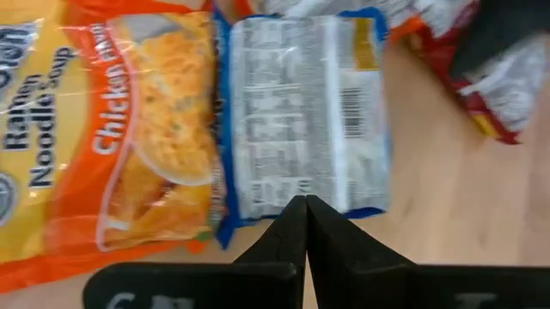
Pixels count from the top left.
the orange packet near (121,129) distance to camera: 12.0 centimeters
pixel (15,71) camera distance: 12.3 centimeters
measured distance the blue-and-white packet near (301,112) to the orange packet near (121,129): 8.9 centimeters
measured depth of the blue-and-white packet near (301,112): 15.4 centimeters
